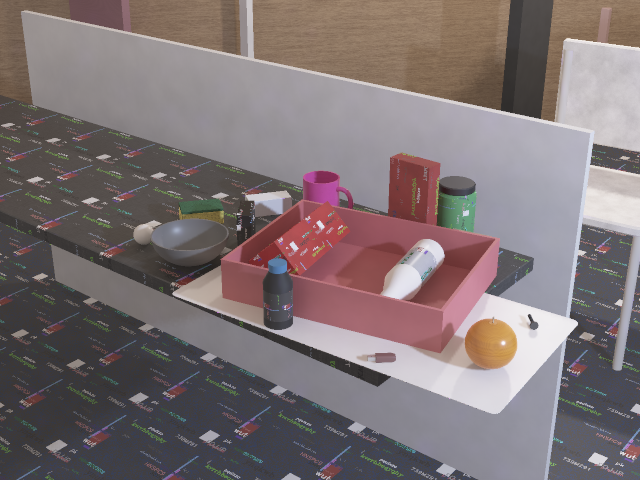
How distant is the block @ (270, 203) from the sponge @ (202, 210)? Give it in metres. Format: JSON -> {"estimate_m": 0.15}
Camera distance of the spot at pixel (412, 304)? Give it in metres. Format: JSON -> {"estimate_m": 1.44}
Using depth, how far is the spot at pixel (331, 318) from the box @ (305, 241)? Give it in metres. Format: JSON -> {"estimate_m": 0.17}
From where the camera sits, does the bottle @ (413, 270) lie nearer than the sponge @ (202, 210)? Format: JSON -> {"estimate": true}
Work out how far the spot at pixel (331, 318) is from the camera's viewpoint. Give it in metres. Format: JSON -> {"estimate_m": 1.52}
